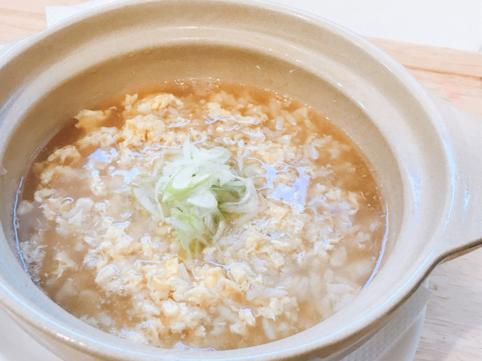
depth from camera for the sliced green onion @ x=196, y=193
Roughly 22.8 centimetres from the viewpoint.

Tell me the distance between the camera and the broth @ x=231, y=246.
The broth @ x=231, y=246 sits about 22.2 centimetres away.

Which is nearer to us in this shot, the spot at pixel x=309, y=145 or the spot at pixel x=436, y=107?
The closer one is the spot at pixel x=436, y=107.

